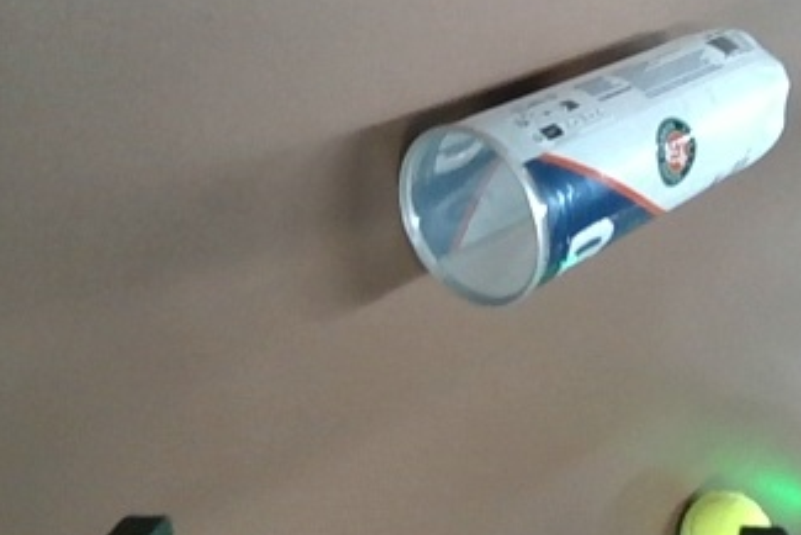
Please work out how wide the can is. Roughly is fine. around 7 cm
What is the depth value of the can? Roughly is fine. around 36 cm
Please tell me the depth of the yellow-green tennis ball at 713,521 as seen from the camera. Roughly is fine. around 69 cm
